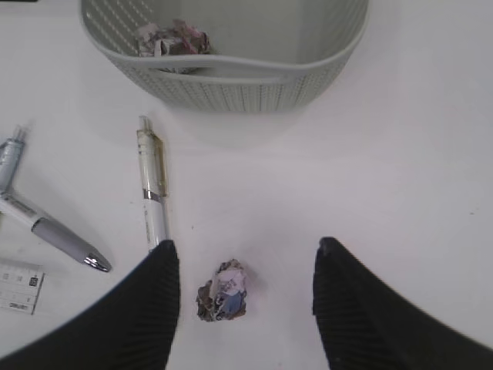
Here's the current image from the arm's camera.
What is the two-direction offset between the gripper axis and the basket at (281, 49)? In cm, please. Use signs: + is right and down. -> (+3.1, -3.8)
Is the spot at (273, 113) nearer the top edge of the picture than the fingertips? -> yes
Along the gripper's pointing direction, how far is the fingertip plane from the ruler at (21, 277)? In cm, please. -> 9.6
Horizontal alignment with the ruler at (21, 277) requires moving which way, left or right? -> left
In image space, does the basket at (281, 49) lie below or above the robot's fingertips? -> above
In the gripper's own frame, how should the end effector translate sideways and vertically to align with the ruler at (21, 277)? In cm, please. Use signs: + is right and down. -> (-14.0, +8.9)
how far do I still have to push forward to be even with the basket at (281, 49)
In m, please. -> 0.194
